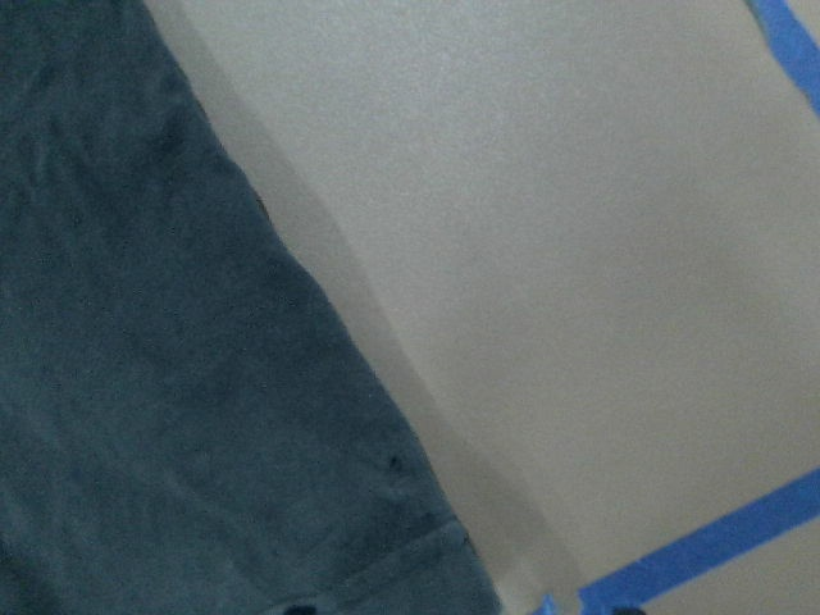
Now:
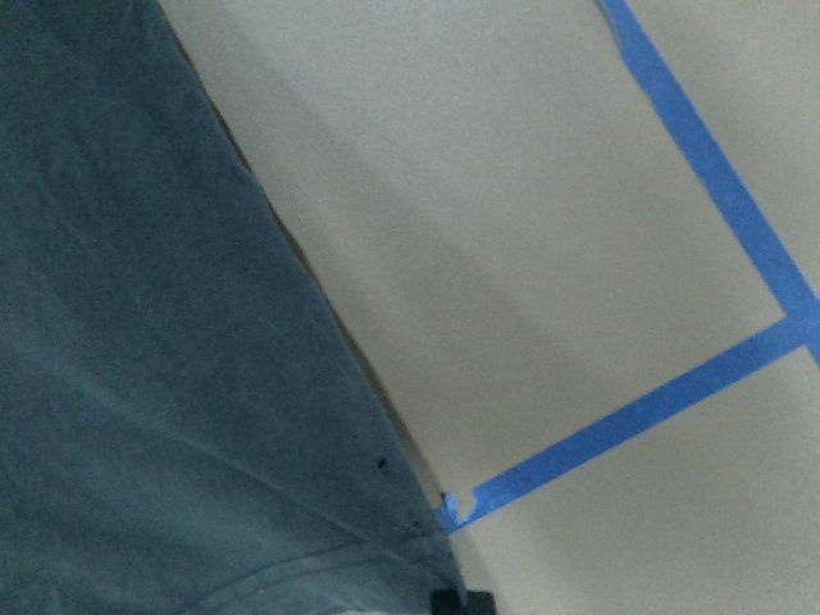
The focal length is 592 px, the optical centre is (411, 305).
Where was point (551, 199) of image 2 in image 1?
[680, 219]
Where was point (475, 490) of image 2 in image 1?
[581, 592]
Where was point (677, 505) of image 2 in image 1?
out of view
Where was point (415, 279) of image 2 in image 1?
[504, 317]
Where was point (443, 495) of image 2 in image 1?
[541, 599]
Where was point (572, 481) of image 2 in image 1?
[711, 585]
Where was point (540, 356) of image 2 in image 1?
[667, 419]
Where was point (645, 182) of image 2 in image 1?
[802, 200]
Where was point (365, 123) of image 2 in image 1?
[445, 127]
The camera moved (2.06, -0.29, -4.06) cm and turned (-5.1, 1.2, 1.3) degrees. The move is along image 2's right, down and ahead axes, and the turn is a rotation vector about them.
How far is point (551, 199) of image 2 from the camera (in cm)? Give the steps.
Match in image 1: (680, 219)
Lens distortion: small
With the camera's turn undone = (680, 219) rotated by (5.1, -1.2, -1.3) degrees = (667, 159)
Disparity in x = 667 - 551 = 116 px
Pixels from centre = 667 - 411 = 256 px
Depth = (focal length * move right - pixels from centre * move ahead) / disparity = (592 * 2.06 - 256 * (-4.06)) / 116 = (1219.52 - (-1039.36)) / 116 = 2258.88 / 116 = 19.5 cm
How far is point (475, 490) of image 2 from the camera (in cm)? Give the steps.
Match in image 1: (581, 592)
Lens distortion: small
With the camera's turn undone = (581, 592) rotated by (5.1, -1.2, -1.3) degrees = (567, 524)
Disparity in x = 567 - 475 = 92 px
Pixels from centre = 567 - 411 = 156 px
Depth = (focal length * move right - pixels from centre * move ahead) / disparity = (592 * 2.06 - 156 * (-4.06)) / 92 = (1219.52 - (-633.36)) / 92 = 1852.88 / 92 = 20.1 cm
